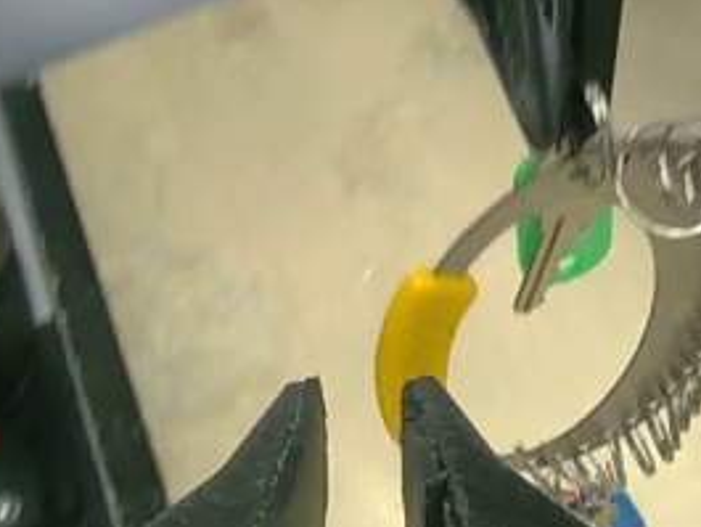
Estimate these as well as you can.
Operator: Hey, which is nearer the camera, the spot at column 390, row 72 or the spot at column 62, row 485?
Robot: the spot at column 62, row 485
Operator: Hey, which is nearer the camera, the spot at column 99, row 504 or the spot at column 345, row 27?
Robot: the spot at column 99, row 504
Operator: Hey, which is nearer the camera, the spot at column 22, row 70 or the spot at column 308, row 358?
Robot: the spot at column 308, row 358
Operator: What's the distance between the spot at column 345, row 27 and the spot at column 22, row 70 in cm? Say it as you would aloud.
Robot: twenty-five centimetres
Operator: What depth would a depth sensor at the camera report for the spot at column 138, row 3 in cm? Say it as you would aloud.
Robot: seventy-eight centimetres
Operator: What is the direct line distance between the spot at column 390, row 72 and the spot at column 138, row 3 in cm? Say it as you would aloud.
Robot: twenty-two centimetres
Operator: How long would a straight line from the spot at column 99, row 504 to the spot at column 62, row 485 be in cm? Say it as you would aloud.
Robot: two centimetres
